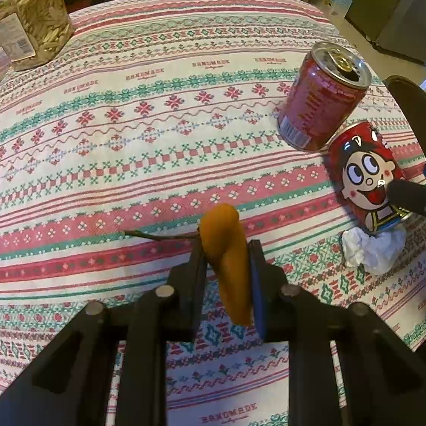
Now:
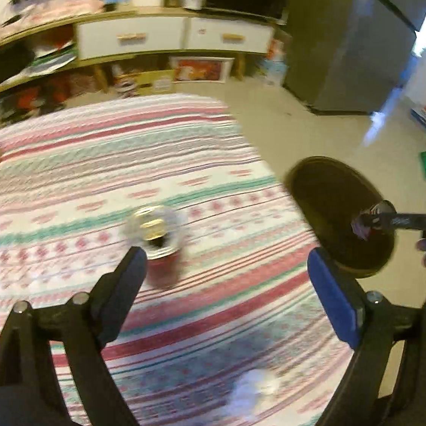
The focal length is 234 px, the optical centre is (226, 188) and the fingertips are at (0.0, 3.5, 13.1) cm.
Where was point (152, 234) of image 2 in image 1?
[343, 65]
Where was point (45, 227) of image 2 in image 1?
[148, 83]
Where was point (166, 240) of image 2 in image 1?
[355, 77]
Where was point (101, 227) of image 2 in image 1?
[229, 83]
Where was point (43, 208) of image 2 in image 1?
[143, 66]
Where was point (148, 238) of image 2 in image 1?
[343, 68]
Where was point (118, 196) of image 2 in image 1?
[242, 58]
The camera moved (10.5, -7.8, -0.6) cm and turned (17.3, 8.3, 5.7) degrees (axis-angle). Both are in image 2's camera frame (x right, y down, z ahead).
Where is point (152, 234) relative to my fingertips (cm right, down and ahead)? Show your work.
Same point in image 1: (343, 65)
Lens distortion: too large to triangulate
Depth by eye ≈ 16.2 cm
Right of the camera ≈ -5.4 cm
Down from the camera ≈ 3.4 cm
From the fingertips = (right, down, depth) - fingertips = (-5.4, 3.4, 16.2) - (0.0, 3.5, 13.1) = (-5.4, -0.1, 3.1) cm
Is that point where the fingertips would close? no
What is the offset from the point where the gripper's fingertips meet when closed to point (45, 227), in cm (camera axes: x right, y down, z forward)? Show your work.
Same point in image 1: (148, 83)
Lens distortion: too large to triangulate
Depth by eye ≈ 21.5 cm
Right of the camera ≈ -21.7 cm
Down from the camera ≈ 4.7 cm
From the fingertips = (right, down, depth) - fingertips = (-21.7, 4.7, 21.5) - (0.0, 3.5, 13.1) = (-21.7, 1.2, 8.4) cm
Is that point where the fingertips would close? no
